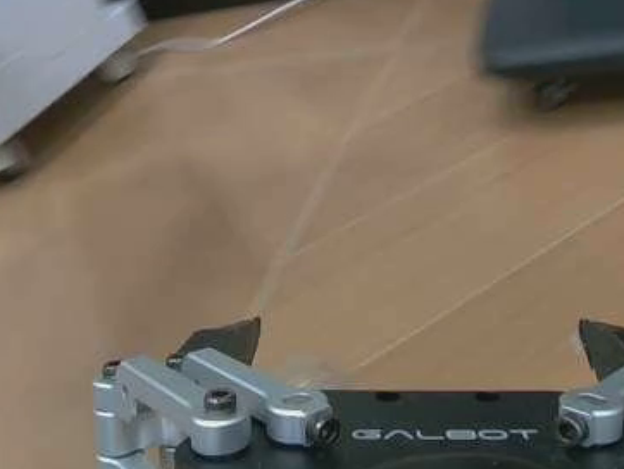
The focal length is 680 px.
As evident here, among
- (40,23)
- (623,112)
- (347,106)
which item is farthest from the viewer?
(40,23)

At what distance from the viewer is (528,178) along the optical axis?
54.2 cm

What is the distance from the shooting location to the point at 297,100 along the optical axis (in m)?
0.794

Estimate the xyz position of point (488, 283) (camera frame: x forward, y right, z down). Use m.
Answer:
(0.465, 0.124, 0.034)

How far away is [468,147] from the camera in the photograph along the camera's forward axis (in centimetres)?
60.7

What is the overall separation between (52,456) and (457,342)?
273 millimetres

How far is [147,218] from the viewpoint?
677 millimetres

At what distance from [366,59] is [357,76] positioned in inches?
1.69

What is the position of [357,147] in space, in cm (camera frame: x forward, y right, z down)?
(66.8, 4.6, -8.7)

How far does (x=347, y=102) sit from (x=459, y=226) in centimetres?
28.1

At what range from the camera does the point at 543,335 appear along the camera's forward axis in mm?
415

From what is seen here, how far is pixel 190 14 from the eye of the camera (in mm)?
1177

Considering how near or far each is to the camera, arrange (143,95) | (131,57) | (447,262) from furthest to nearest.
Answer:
(131,57)
(143,95)
(447,262)

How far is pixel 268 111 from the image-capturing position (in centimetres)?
79.5

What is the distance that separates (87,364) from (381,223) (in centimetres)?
24.9

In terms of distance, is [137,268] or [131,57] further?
[131,57]

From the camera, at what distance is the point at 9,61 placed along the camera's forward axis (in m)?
0.793

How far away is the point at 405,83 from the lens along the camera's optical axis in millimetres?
744

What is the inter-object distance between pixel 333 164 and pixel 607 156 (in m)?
0.254

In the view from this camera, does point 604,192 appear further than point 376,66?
No

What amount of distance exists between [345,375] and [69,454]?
0.186 metres

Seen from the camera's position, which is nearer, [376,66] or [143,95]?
[376,66]

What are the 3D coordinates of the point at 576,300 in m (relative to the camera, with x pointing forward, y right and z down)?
(0.427, 0.172, 0.044)
